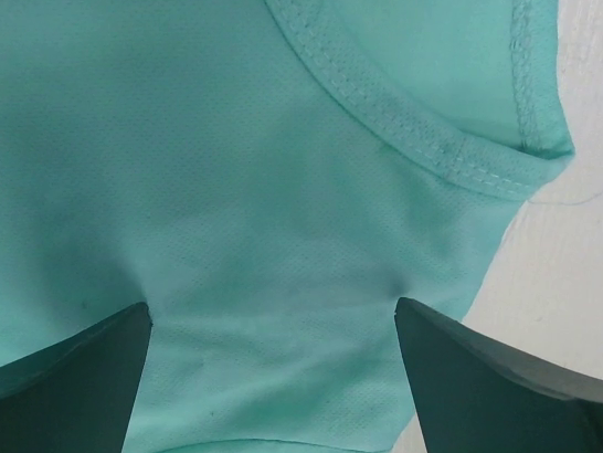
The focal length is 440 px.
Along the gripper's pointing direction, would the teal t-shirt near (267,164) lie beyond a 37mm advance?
No

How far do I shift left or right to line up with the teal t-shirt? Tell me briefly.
3mm to the left, approximately.

